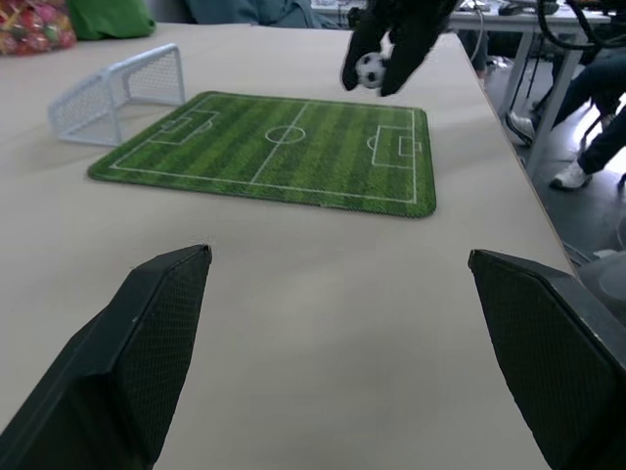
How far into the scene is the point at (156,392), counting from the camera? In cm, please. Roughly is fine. roughly 7 centimeters
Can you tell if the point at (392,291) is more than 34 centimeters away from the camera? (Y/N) N
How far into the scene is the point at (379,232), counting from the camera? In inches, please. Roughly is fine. roughly 8 inches
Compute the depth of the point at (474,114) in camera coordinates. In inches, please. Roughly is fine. roughly 15 inches
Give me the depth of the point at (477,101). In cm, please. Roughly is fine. roughly 40 centimeters
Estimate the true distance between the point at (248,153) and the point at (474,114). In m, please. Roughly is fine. roughly 0.23 meters
